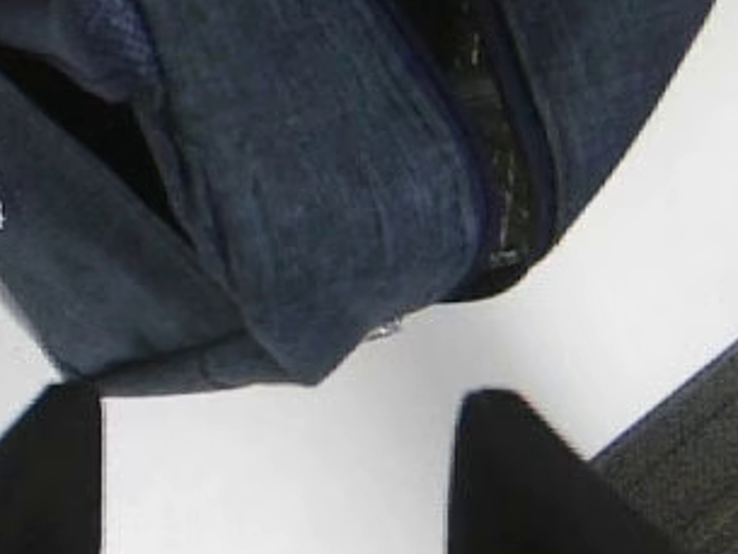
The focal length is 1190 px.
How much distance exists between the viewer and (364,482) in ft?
1.24

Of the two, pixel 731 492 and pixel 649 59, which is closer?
pixel 649 59

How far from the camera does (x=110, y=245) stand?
9.28 inches

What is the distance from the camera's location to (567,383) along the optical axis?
0.41m

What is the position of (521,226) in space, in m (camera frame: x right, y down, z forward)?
(0.028, -0.010, 0.227)

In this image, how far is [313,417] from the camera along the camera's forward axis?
373mm

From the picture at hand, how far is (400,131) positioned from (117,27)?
0.165 feet

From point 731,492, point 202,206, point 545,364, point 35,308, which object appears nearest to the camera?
point 202,206

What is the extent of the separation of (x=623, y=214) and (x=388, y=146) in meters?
0.25

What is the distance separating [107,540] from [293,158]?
0.20 meters

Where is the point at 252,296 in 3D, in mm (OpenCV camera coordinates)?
(-18, 3, 187)

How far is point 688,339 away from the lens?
424 millimetres

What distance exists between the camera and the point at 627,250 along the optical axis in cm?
42.1

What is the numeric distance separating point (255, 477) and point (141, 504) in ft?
0.12

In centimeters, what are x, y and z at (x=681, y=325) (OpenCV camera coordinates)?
(10.6, 1.5, 42.4)

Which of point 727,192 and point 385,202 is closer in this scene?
point 385,202

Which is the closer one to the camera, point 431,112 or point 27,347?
point 431,112

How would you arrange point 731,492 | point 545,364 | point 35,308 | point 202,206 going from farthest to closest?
1. point 731,492
2. point 545,364
3. point 35,308
4. point 202,206

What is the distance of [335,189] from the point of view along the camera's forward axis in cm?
18.6

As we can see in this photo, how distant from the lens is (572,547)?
3.58 inches

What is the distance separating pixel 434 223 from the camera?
19.8 cm

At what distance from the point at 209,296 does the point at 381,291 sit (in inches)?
1.65

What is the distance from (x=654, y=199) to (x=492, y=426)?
33.2 centimetres
